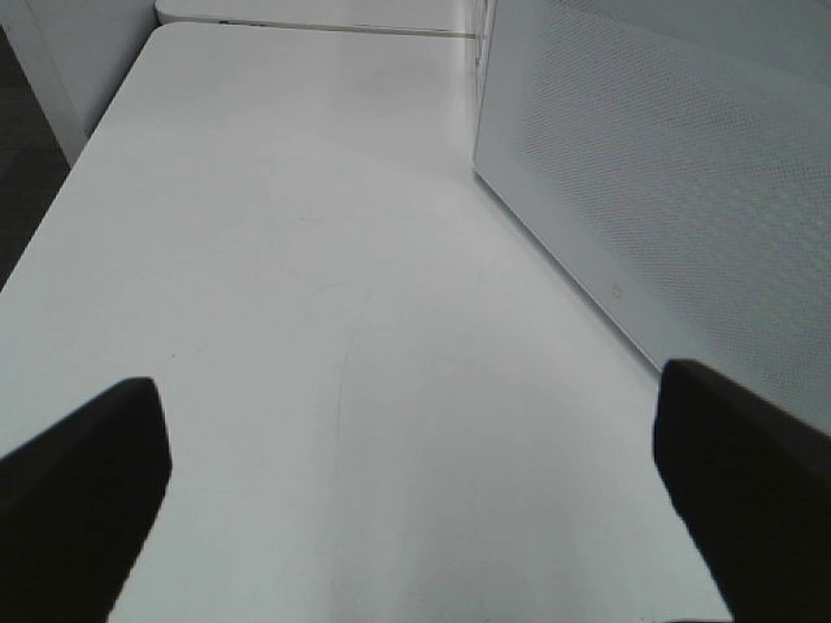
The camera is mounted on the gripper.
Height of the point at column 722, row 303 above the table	3.6 inches.
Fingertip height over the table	9.7 inches.
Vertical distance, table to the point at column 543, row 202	1.7 inches.
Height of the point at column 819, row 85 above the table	8.6 inches.
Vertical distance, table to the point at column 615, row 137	5.2 inches.
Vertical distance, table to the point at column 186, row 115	0.0 inches.
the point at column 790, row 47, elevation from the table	8.9 inches.
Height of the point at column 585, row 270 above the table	0.8 inches.
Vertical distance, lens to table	14.1 inches.
